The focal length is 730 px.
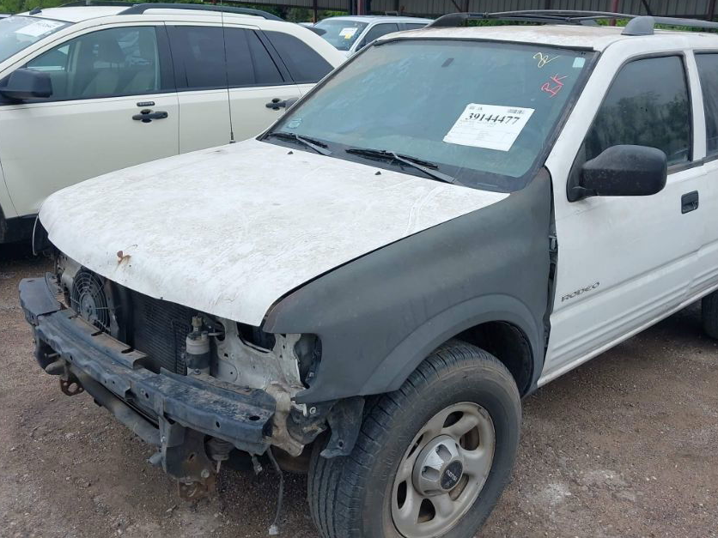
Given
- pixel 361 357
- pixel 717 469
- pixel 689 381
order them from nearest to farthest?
pixel 361 357 < pixel 717 469 < pixel 689 381

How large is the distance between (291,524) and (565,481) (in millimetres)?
1212

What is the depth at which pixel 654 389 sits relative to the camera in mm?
4081

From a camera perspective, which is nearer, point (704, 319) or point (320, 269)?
point (320, 269)

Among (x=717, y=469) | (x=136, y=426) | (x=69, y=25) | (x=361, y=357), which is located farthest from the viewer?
(x=69, y=25)

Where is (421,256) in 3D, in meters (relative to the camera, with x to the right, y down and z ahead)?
(0.20, -0.04, 2.36)

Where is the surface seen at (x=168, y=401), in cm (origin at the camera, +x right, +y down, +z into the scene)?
(-58, 41, 226)

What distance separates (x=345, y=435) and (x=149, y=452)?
60.4 inches

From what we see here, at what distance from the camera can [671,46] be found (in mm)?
3439

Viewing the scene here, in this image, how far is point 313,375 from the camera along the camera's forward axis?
2151 mm

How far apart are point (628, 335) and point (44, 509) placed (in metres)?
2.69

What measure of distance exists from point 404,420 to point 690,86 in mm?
2373

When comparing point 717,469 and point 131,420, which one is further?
point 717,469

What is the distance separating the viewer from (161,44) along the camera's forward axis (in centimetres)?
566

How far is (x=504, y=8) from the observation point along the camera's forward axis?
938 inches

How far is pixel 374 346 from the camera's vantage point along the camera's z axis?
7.16ft

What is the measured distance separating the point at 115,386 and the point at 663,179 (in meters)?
2.08

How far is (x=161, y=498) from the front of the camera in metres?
3.04

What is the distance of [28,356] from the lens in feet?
13.9

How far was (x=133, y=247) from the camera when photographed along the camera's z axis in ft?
8.18

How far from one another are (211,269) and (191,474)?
0.66 meters

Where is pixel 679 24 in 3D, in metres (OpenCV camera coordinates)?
(1.72, -1.31, 3.84)

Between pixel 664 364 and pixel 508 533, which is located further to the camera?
pixel 664 364
